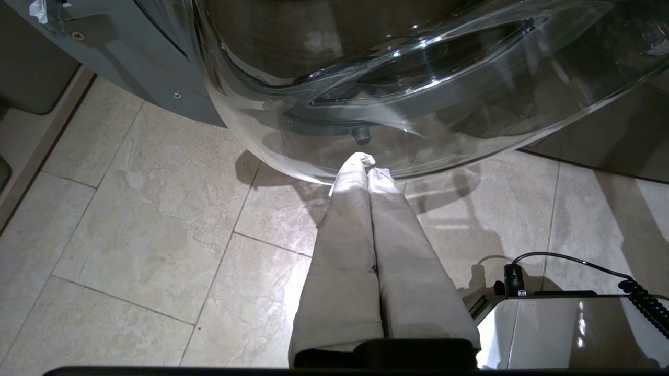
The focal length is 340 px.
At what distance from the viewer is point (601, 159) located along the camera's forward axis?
743 mm

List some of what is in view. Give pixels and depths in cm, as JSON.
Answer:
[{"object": "tiled floor", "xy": [157, 219], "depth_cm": 76.2}]

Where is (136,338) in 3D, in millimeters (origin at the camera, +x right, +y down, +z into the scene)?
(-407, 299, 693)

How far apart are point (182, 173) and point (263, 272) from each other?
0.307 meters

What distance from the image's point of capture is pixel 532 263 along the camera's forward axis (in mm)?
724

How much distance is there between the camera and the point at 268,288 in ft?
2.357

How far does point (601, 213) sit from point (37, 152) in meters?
1.298

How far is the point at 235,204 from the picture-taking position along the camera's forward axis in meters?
0.769

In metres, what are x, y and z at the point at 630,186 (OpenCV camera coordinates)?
(0.684, -0.016, 0.768)

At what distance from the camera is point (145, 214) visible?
2.511 ft

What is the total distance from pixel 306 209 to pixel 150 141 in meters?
0.417

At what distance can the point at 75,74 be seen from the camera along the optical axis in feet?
2.694

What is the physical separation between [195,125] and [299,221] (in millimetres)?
357

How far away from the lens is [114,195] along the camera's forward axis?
0.779 m

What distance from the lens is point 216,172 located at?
79.2 centimetres
